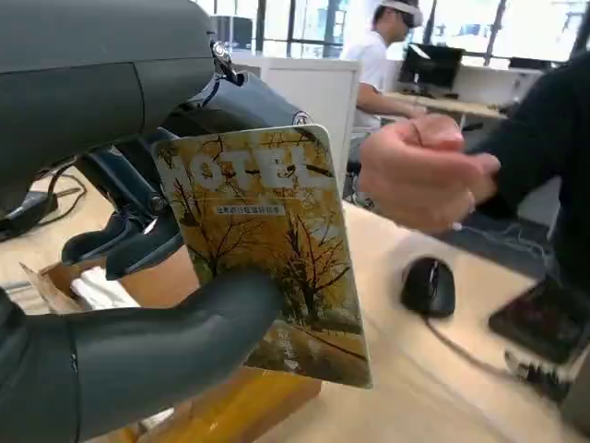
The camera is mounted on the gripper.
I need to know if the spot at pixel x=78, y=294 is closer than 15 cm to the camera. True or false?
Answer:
False
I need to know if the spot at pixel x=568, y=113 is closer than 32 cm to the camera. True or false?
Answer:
False
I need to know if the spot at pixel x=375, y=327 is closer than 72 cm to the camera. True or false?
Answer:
True
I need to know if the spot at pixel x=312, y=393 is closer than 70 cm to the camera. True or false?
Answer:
True
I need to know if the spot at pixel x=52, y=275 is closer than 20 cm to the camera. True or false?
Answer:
False
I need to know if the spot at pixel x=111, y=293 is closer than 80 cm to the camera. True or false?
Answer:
True
